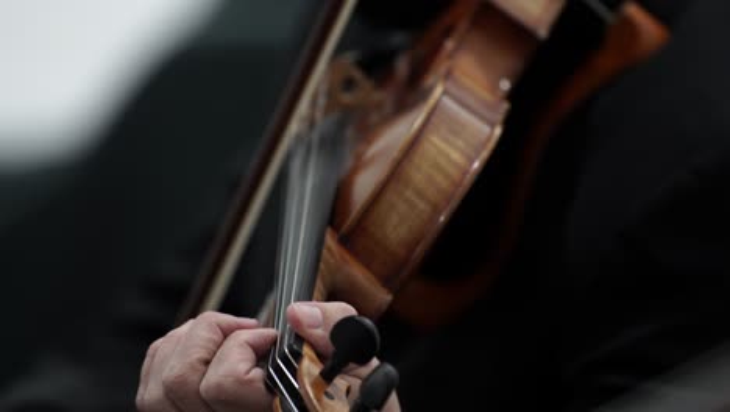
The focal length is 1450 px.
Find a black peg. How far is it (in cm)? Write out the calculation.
Pixel: (351, 345)
Edge pixels: (323, 378), (370, 320)
Size in pixels = sqrt((370 - 323)**2 + (378 - 320)**2) = 75 px
Real size ~ 3.4 cm
Distance from the camera = focal length * real size / size in pixels = 1450 * 3.4 / 75 = 65.7 cm
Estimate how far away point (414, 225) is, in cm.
85.8
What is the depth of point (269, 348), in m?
0.73
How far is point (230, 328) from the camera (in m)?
0.75
